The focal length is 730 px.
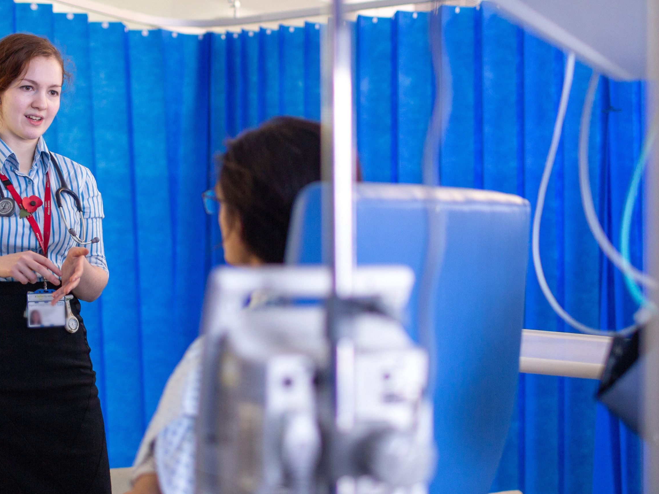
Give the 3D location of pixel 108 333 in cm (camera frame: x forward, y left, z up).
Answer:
(257, 79, -31)

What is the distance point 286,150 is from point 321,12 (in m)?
1.92

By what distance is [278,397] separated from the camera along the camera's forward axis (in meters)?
0.43

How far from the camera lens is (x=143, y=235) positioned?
2636mm

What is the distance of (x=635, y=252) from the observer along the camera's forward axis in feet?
7.36

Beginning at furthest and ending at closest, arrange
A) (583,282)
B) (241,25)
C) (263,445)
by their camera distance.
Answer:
(241,25), (583,282), (263,445)

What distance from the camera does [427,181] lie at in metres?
0.56

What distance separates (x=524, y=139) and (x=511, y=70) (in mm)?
221

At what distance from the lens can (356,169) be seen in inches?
34.7

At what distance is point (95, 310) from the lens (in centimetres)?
253

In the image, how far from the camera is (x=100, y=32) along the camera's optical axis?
251 centimetres

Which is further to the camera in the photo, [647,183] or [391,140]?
[391,140]

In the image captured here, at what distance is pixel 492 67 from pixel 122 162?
1.31 m

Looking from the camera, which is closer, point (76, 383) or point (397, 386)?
point (397, 386)

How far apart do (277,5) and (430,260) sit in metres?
2.58

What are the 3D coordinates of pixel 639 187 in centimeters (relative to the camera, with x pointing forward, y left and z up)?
(211, -88, 17)

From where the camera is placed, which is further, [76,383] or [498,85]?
[498,85]

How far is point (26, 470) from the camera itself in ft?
5.42

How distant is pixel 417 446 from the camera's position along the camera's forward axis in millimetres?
451

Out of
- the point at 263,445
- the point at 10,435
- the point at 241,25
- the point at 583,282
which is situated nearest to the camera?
the point at 263,445

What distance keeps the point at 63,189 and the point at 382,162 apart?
3.78ft

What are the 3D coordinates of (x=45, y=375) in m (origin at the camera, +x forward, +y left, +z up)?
(1.63, 0.65, -0.29)

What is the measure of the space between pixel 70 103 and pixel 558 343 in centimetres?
180
